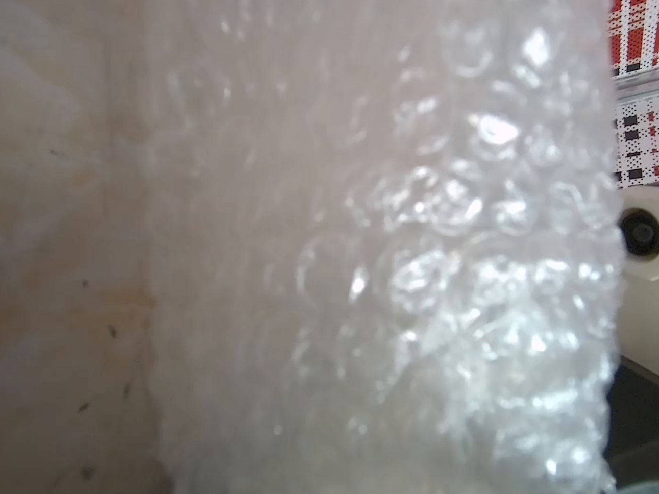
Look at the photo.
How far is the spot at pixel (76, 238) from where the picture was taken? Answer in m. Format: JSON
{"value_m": 0.08}

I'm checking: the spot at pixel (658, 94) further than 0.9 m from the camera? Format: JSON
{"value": false}

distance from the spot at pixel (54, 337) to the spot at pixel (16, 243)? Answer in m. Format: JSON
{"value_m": 0.02}

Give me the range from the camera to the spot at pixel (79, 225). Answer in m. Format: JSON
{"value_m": 0.08}

